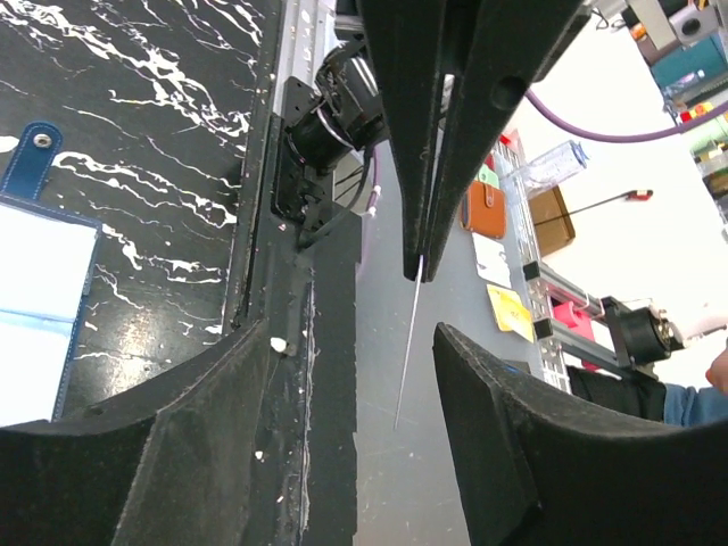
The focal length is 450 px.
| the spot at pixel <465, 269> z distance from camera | 64 cm |
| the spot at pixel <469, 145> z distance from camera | 12 cm |
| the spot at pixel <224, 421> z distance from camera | 10 cm |
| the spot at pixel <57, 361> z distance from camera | 26 cm |
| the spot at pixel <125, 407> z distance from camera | 7 cm |
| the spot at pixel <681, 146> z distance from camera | 215 cm |
